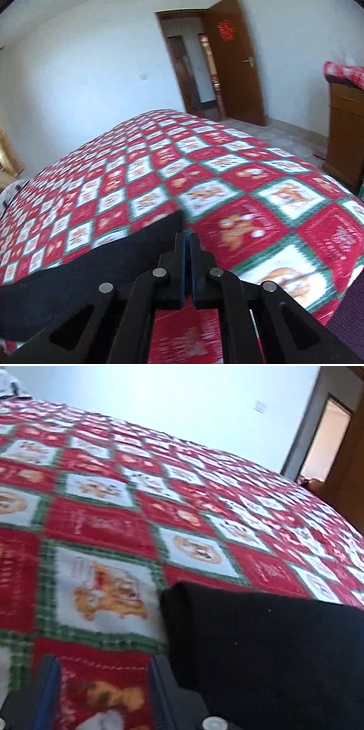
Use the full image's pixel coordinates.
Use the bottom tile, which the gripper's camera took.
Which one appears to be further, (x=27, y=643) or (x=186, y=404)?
(x=186, y=404)

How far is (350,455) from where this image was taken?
300.1 cm

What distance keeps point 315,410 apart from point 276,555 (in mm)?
4801

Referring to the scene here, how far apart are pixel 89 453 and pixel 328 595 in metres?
0.443

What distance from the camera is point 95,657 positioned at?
0.540 feet

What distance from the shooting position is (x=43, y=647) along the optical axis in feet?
0.506

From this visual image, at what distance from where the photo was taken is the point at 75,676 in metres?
0.150

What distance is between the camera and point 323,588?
0.405 metres

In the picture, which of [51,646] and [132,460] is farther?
[132,460]

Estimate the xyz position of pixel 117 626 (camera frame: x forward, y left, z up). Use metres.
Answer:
(0.188, 0.038, -0.047)

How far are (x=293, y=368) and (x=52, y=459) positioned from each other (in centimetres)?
274.3

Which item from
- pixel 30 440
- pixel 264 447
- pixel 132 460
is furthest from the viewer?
pixel 264 447

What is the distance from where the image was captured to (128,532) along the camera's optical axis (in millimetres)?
292

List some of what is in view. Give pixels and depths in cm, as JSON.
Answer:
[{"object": "black pants", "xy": [312, 671], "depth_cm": 21.0}]

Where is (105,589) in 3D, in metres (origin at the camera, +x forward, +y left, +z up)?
(0.209, 0.051, -0.027)

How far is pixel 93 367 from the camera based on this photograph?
6.607 ft

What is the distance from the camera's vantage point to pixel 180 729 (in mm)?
75

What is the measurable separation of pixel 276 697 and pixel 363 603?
0.386m
